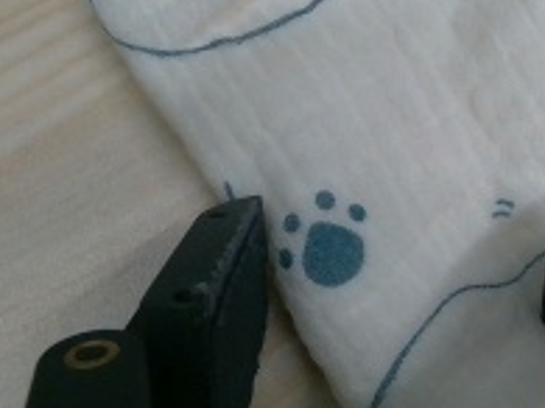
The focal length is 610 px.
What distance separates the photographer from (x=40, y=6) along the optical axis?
134mm

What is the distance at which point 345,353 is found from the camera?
3.87 inches

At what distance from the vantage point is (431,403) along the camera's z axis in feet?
0.307

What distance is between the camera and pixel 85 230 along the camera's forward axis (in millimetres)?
117

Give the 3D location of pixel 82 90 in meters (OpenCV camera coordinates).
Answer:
(-0.037, -0.023, 0.127)

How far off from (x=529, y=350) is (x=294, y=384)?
0.040 m

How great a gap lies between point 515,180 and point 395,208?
0.022 m

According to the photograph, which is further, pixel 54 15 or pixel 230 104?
pixel 54 15

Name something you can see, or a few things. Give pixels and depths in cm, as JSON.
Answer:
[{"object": "cloth", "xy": [543, 51], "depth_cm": 10.5}]

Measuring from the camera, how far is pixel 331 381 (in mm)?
100

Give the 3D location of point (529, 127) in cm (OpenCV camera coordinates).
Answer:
(4.6, -1.4, 10.4)

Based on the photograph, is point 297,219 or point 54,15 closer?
point 297,219

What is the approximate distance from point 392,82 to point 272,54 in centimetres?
2.2

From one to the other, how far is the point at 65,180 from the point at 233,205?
44 mm

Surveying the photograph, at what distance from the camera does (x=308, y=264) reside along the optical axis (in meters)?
0.100

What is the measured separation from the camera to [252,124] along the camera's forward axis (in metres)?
0.110

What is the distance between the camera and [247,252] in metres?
0.082
